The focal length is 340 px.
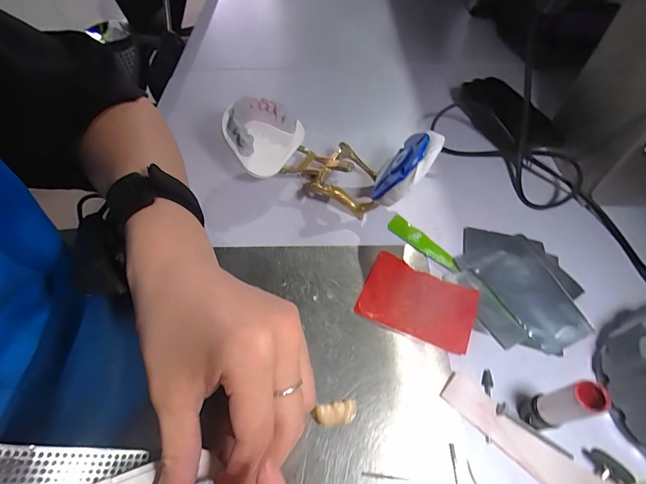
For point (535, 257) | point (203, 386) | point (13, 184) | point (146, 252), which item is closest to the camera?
point (203, 386)

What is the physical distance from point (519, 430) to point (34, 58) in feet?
1.39

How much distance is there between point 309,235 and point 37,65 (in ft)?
0.80

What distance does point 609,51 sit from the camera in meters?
0.29

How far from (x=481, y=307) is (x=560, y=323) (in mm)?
56

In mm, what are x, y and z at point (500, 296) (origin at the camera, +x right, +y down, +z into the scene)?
(134, 41, 259)

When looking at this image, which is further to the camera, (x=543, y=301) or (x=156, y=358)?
(x=543, y=301)

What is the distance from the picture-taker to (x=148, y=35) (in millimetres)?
856

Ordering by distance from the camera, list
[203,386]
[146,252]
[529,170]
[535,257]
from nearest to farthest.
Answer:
[203,386]
[146,252]
[535,257]
[529,170]

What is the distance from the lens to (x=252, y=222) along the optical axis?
0.31m

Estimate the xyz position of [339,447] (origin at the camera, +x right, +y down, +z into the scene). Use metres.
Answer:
(0.010, 0.126, 0.210)

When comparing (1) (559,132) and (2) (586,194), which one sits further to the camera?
(1) (559,132)

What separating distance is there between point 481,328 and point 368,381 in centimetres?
9.2

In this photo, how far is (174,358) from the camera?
178mm

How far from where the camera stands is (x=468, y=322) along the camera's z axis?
0.25 m

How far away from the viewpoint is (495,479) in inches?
7.86

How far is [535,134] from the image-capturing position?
35.3 cm

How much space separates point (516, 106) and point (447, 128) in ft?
0.24

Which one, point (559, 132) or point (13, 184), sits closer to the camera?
point (13, 184)

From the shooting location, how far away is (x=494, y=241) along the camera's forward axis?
11.37 inches

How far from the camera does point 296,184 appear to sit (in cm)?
33.5

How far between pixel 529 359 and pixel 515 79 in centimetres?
38.6

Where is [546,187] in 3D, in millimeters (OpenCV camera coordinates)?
(217, -53, 333)
